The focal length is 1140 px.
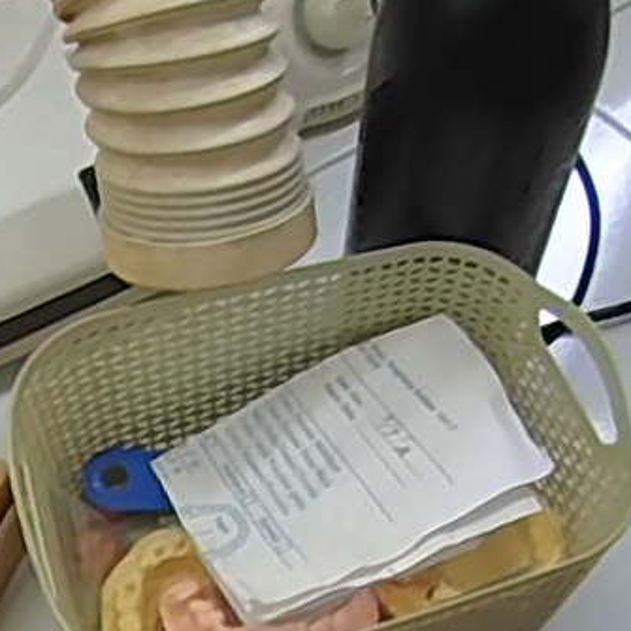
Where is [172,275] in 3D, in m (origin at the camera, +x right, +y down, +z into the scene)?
(-0.040, -0.011, 0.313)

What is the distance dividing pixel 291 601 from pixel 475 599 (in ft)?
0.166

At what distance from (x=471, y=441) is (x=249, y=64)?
132 millimetres

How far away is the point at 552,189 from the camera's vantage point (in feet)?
1.244

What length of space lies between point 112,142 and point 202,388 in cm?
11.0

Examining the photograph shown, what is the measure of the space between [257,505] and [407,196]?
0.113 metres

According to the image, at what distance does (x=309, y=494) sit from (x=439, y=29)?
14.6 cm

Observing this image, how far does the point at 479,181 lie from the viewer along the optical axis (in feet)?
1.200

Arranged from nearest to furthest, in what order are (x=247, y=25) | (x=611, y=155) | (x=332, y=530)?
(x=247, y=25) → (x=332, y=530) → (x=611, y=155)

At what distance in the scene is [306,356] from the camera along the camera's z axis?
394 mm

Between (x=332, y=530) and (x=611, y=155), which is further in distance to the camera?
(x=611, y=155)

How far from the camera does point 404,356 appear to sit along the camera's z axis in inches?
14.95

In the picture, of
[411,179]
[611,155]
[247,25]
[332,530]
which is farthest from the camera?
[611,155]

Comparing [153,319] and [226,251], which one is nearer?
[226,251]

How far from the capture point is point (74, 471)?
377mm

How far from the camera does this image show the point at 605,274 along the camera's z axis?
56.8 cm

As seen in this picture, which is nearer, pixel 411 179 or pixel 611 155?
pixel 411 179

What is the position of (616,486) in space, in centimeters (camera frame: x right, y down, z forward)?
(8.8, 5.0, 33.6)

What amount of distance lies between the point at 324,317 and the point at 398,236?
0.038 m

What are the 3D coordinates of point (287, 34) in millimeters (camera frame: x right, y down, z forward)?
(-12, -121, 490)

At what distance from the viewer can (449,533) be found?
0.330m

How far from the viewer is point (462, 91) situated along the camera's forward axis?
0.347 meters

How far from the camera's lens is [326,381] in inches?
14.87
